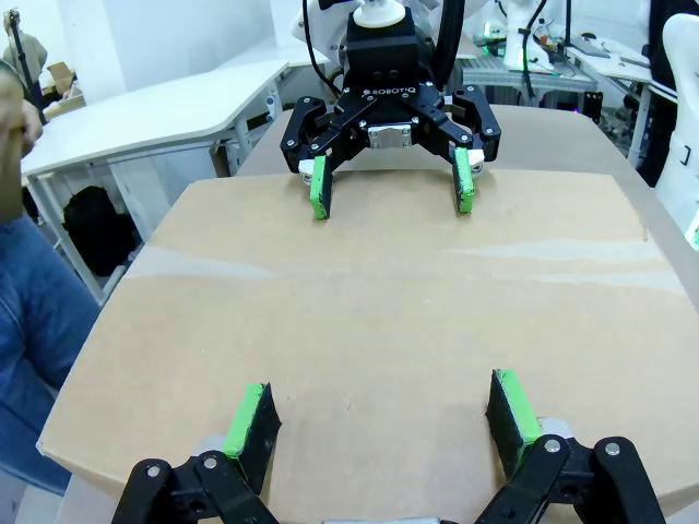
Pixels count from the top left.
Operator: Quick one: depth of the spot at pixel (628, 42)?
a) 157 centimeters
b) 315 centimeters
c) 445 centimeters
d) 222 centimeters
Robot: d
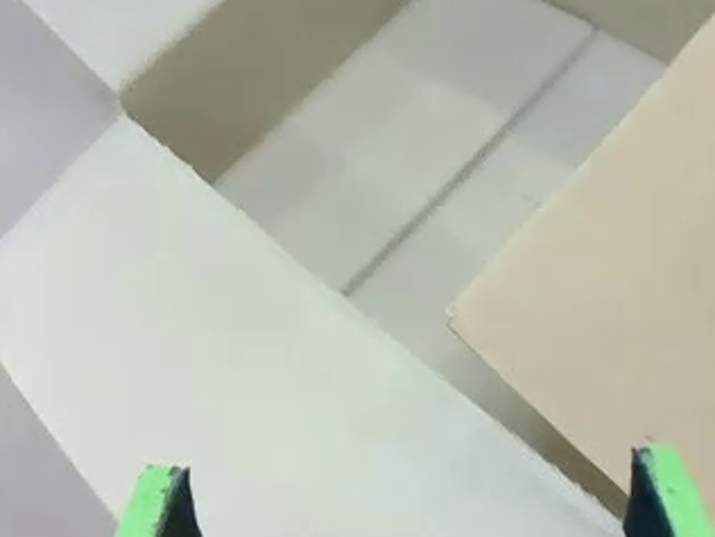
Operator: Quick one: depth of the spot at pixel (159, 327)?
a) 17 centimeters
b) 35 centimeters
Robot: b
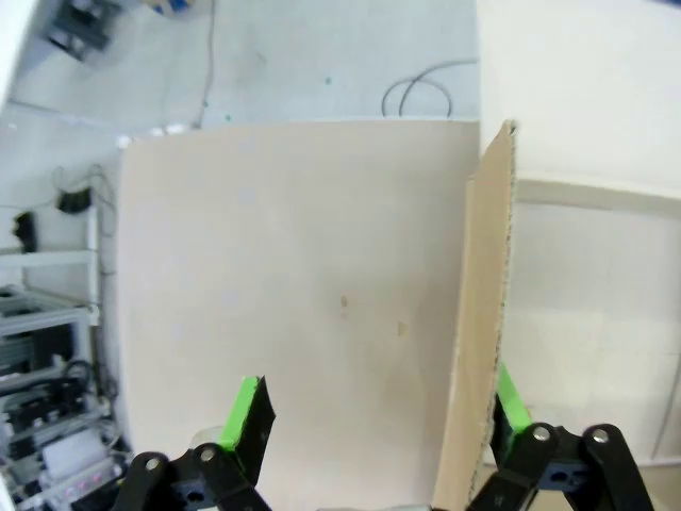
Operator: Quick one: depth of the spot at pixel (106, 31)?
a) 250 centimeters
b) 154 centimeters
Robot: b
